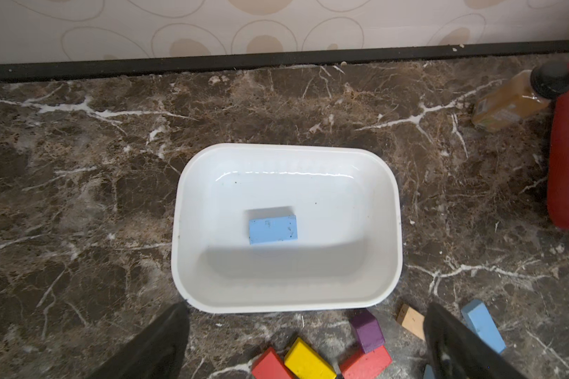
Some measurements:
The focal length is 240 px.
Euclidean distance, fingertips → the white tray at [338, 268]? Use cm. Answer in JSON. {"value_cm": 22.9}
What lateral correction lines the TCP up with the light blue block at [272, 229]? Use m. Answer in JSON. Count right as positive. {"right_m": -0.043}
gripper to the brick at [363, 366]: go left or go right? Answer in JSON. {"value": "right"}
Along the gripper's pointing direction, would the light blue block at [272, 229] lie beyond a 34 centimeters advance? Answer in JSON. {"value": false}
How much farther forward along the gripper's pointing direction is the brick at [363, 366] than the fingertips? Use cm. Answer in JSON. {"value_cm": 9.8}
